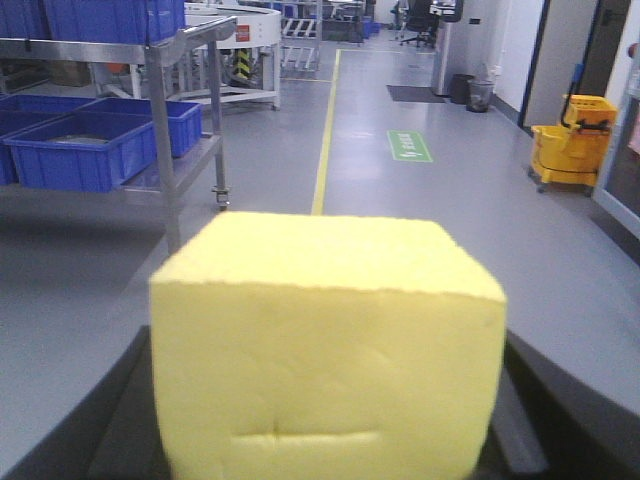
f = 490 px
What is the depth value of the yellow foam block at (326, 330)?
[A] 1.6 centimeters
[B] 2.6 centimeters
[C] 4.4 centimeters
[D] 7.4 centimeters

[D] 7.4 centimeters

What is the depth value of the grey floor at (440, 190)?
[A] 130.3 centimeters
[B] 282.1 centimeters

[B] 282.1 centimeters

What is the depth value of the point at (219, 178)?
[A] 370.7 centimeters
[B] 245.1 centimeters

[B] 245.1 centimeters

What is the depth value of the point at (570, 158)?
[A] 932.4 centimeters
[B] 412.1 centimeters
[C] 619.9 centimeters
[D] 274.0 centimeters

[D] 274.0 centimeters

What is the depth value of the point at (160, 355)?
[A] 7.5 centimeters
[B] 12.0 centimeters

[A] 7.5 centimeters

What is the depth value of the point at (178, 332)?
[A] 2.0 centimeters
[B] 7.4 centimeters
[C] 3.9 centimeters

[B] 7.4 centimeters

